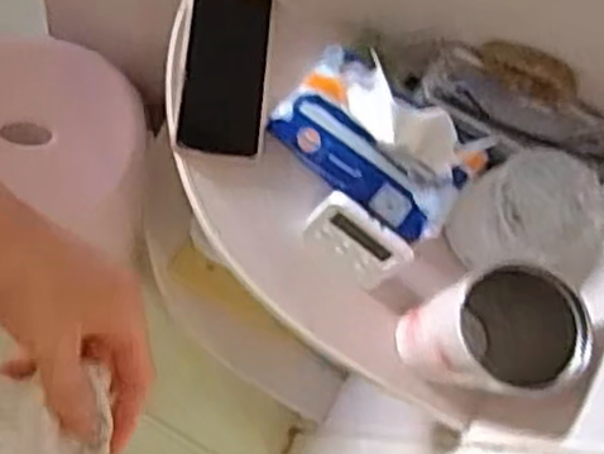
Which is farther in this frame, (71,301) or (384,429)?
(384,429)

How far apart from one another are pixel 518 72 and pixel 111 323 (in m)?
0.46

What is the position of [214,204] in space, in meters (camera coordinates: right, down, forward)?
(-0.076, -0.020, 0.737)

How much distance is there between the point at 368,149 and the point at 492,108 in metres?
0.11

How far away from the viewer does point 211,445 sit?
1240 millimetres

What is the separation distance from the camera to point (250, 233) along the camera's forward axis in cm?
74.7

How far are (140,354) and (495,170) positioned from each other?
1.296 feet

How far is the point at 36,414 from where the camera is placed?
0.38 meters

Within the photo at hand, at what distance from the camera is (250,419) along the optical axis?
50.29 inches

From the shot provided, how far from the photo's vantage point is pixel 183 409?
1236 millimetres

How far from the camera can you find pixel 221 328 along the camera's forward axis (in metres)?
1.17

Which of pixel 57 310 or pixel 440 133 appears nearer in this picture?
pixel 57 310

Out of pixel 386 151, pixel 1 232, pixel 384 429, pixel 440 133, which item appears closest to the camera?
pixel 1 232

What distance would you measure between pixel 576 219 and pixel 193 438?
0.71m

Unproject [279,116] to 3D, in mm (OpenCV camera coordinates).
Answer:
(-20, -91, 711)

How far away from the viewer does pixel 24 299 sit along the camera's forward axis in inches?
14.72

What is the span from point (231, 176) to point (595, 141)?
0.29 meters

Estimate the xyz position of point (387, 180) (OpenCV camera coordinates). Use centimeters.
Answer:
(6.6, -4.0, 73.0)

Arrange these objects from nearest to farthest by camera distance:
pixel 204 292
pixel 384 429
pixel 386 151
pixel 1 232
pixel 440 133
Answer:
pixel 1 232 → pixel 440 133 → pixel 386 151 → pixel 384 429 → pixel 204 292

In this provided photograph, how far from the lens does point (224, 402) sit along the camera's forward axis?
1.26m

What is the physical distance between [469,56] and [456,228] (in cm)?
14.0

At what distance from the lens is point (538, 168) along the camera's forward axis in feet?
2.30
